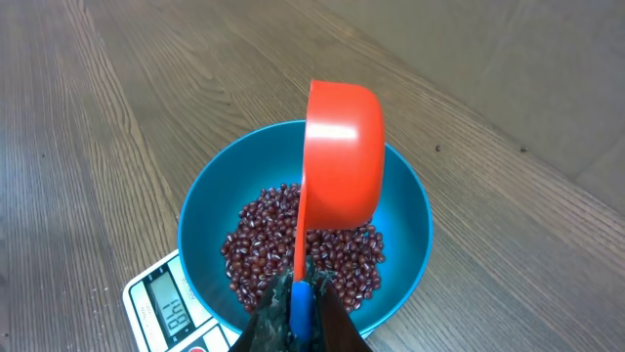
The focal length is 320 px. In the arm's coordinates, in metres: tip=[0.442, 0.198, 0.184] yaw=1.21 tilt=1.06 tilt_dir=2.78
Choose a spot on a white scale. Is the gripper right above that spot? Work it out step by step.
White scale: at (174, 327)
Spot straight below the gripper: below the image
Gap right in the image ≈ -0.109 m
Gap up in the image ≈ 0.022 m
Image right, in the arm's axes = (cos(yaw), sin(yaw)) = (cos(1.21), sin(1.21)) = (0.353, 0.936)
Image up, in the arm's axes = (-sin(yaw), cos(yaw)) = (-0.936, 0.353)
Move = gap right · image right + gap up · image up = -0.109 · (0.353, 0.936) + 0.022 · (-0.936, 0.353) = (-0.059, -0.094) m
New position = tip + move = (0.442, 0.198) + (-0.059, -0.094) = (0.383, 0.104) m
Distance to move = √((-0.059)² + (-0.094)²) = 0.111 m
Lined up (within 0.02 m)? 0.111 ≥ 0.02, so no
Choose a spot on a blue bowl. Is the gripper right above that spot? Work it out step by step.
Blue bowl: at (257, 164)
Spot straight below the gripper: below the image
Gap right in the image ≈ -0.046 m
Gap up in the image ≈ 0.140 m
Image right, in the arm's axes = (cos(yaw), sin(yaw)) = (cos(1.21), sin(1.21)) = (0.353, 0.936)
Image up, in the arm's axes = (-sin(yaw), cos(yaw)) = (-0.936, 0.353)
Move = gap right · image right + gap up · image up = -0.046 · (0.353, 0.936) + 0.140 · (-0.936, 0.353) = (-0.147, 0.006) m
New position = tip + move = (0.442, 0.198) + (-0.147, 0.006) = (0.295, 0.204) m
Distance to move = √((-0.147)² + 0.006²) = 0.147 m
Lined up (within 0.02 m)? 0.147 ≥ 0.02, so no
